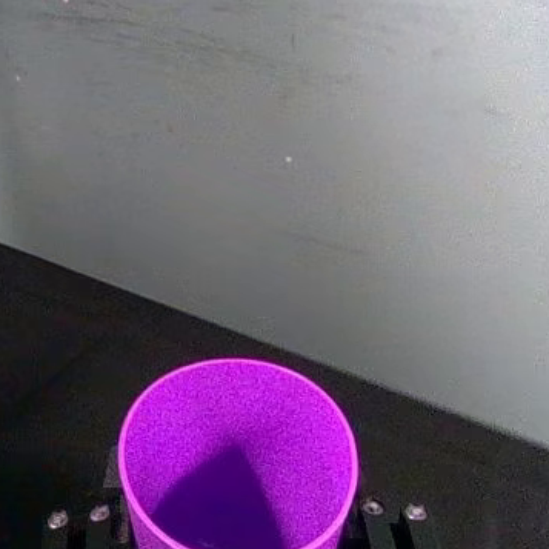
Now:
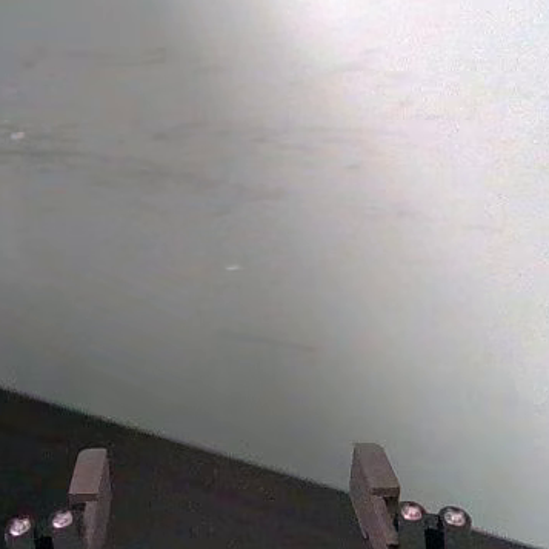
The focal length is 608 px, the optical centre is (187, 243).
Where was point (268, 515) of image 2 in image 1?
hidden
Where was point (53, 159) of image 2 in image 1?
[102, 27]
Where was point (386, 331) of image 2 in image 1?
[447, 240]
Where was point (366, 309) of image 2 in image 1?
[429, 215]
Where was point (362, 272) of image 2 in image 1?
[430, 174]
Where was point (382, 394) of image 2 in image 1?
[432, 306]
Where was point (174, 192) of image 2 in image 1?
[232, 72]
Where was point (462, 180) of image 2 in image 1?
out of view
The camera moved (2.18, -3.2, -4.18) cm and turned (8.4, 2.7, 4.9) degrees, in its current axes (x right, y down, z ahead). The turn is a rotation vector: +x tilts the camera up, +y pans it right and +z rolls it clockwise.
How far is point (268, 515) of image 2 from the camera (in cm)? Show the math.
In image 1: hidden, so can't triangulate
Depth ≈ 40.1 cm
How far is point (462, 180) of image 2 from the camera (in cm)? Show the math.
In image 1: out of view, so can't triangulate
Depth ≈ 61.3 cm
